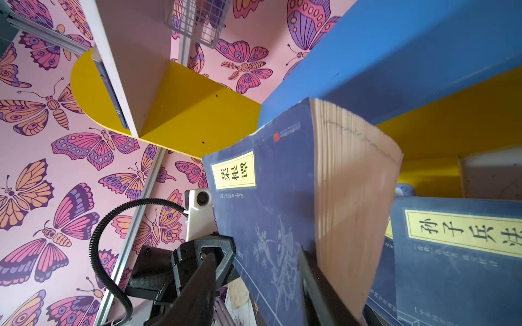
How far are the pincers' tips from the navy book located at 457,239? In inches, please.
I estimate 8.5 in.

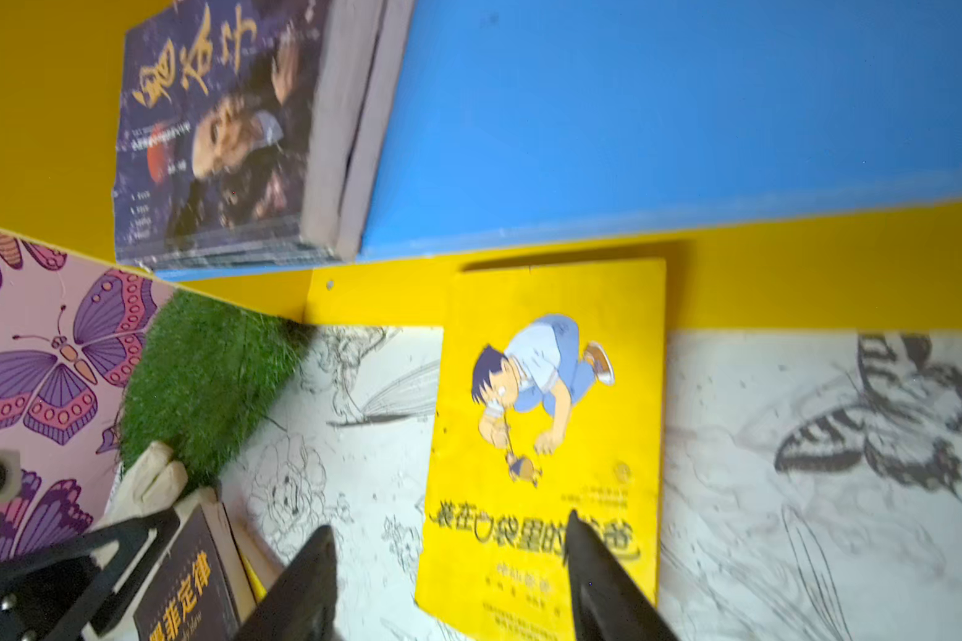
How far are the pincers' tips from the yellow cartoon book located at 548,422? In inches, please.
I estimate 6.3 in.

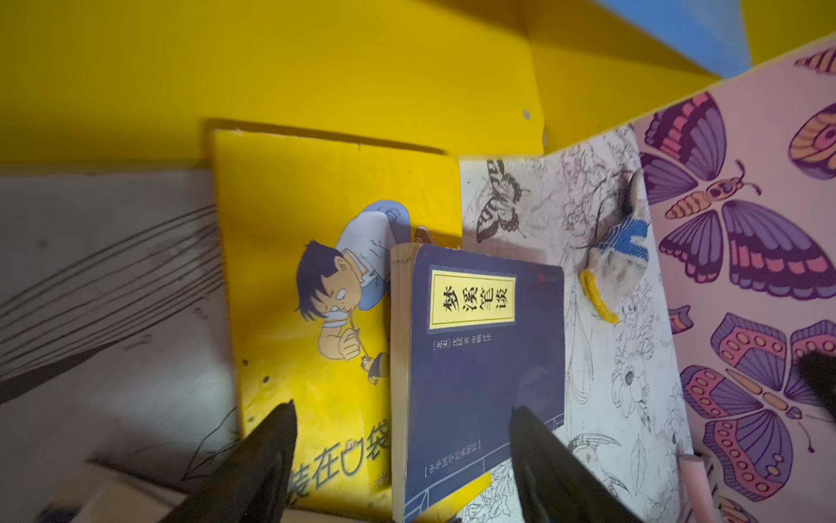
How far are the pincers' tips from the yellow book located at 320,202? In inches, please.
I estimate 4.0 in.

